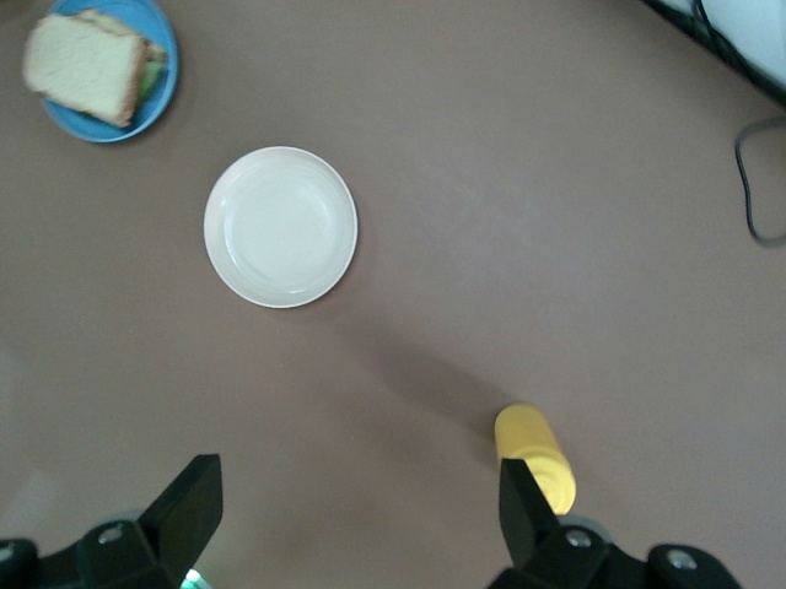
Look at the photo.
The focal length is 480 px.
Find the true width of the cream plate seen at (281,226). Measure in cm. 19.9
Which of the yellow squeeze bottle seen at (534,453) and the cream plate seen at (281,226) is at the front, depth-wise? yellow squeeze bottle
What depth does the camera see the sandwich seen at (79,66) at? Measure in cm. 58.9
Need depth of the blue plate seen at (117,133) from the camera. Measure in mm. 624
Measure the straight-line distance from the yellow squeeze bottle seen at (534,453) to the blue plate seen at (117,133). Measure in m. 0.642
